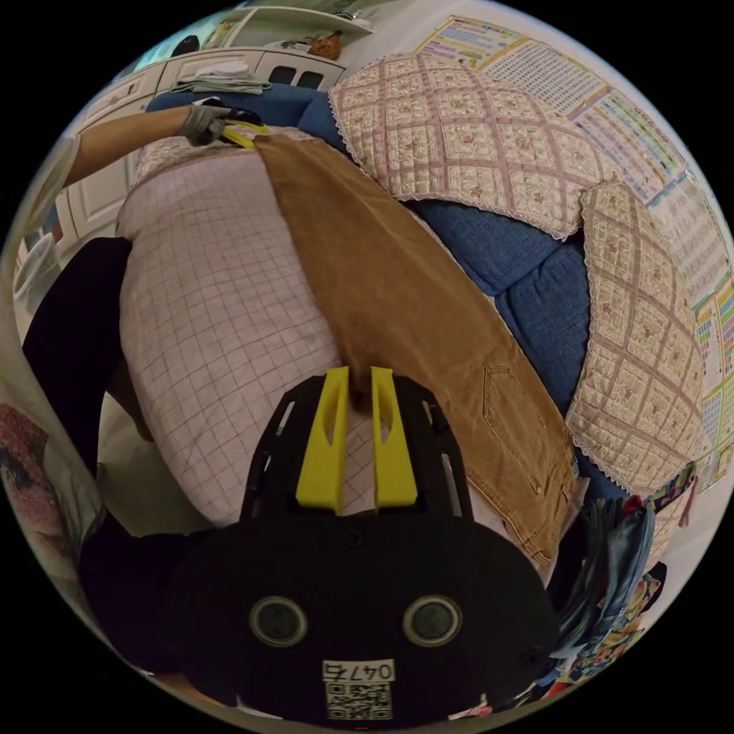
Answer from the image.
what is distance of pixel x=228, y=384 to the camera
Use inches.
7.1 inches
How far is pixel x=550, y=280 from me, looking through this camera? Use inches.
16.1 inches
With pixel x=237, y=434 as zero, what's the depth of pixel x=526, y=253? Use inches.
9.6 inches
